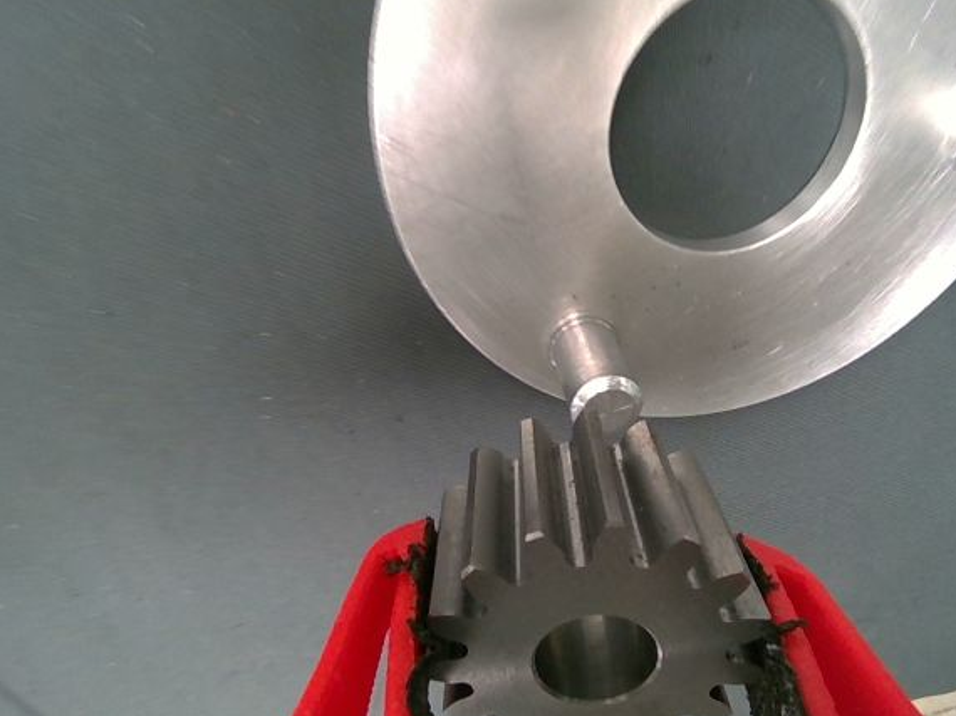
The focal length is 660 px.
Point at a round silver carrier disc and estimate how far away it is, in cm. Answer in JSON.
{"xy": [495, 76], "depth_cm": 11.1}
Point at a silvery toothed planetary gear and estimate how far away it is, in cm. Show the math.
Pixel: (596, 591)
Edges: (434, 568), (765, 609)
Size in the image = sqrt((765 - 434)^2 + (609 - 568)^2) = 334 px
Real size: about 4.0 cm
Depth = focal length * real size / size in the image = 660 * 4.0 / 334 = 7.9 cm
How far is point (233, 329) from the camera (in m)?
0.139
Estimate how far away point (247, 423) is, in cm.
15.3
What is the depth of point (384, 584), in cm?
8.0
